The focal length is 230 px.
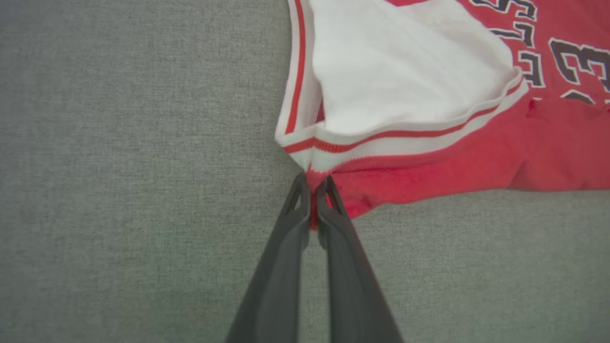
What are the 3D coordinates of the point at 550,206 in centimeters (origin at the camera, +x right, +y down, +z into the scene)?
(17.2, 3.0, 15.3)

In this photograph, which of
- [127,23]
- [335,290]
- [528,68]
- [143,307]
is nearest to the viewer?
[335,290]

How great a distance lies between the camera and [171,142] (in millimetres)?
124

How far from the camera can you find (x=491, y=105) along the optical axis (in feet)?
0.44

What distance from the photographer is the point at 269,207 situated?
0.414 feet

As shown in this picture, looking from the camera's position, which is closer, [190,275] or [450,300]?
[190,275]

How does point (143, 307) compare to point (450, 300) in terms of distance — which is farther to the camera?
point (450, 300)

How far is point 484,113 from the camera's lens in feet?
0.44

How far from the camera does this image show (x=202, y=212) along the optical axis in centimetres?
12.1

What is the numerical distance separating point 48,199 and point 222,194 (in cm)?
8.7

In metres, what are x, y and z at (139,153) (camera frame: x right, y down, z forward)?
(-0.087, -0.005, 0.121)

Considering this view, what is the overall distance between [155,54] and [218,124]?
55mm

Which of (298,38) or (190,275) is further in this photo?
(298,38)

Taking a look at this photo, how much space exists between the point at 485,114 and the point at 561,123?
0.266 ft

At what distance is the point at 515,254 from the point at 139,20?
278mm

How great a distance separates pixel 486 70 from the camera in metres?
0.14

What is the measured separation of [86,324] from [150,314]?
0.03m

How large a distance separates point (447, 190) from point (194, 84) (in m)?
0.16

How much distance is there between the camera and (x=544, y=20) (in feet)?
0.60

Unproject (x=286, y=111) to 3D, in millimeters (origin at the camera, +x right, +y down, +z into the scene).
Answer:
(-10, -28, 126)

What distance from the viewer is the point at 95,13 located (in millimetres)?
131

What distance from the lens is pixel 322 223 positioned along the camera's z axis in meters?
0.08

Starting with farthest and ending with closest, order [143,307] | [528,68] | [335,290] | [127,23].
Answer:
[528,68] > [127,23] > [143,307] > [335,290]
